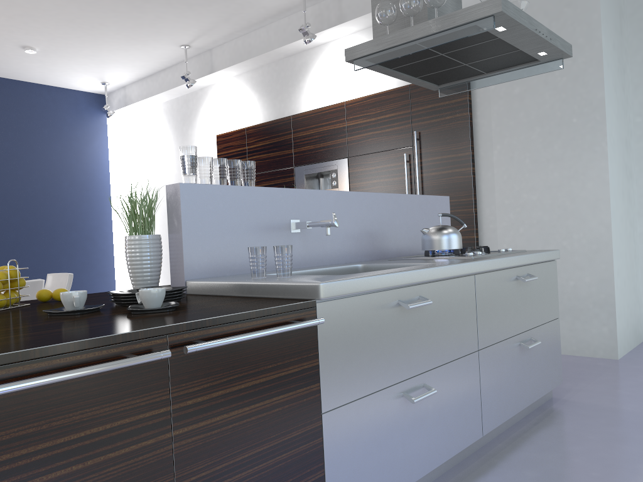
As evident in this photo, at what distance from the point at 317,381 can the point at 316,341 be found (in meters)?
0.12

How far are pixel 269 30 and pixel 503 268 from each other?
14.9 ft

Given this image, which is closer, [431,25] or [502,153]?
[431,25]

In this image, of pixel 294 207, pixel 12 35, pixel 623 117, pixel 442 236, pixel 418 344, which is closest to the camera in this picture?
pixel 418 344

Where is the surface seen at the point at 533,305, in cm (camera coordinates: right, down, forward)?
(118, 36, 310)

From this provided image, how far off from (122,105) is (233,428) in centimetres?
792

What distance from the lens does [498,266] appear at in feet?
8.94

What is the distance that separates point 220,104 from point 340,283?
6061 millimetres

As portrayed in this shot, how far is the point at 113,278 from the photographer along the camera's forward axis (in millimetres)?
8759

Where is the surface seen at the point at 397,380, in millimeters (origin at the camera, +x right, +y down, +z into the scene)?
(283, 519, 2080)

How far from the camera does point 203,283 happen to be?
2.15 m

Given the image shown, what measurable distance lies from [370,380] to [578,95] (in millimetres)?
3498

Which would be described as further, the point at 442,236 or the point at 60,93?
the point at 60,93

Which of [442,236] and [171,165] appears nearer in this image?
[442,236]

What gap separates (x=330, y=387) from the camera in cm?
180

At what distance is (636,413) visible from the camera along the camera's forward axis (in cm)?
305

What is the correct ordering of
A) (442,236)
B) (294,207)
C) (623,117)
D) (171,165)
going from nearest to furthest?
(294,207), (442,236), (623,117), (171,165)

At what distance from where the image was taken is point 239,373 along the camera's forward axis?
152cm

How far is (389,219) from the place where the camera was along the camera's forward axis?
130 inches

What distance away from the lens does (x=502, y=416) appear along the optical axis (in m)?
2.75

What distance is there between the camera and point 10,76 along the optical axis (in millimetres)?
7620

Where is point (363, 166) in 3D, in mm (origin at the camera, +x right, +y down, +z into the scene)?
(439, -777, 5767)

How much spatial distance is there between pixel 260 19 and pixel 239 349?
537cm
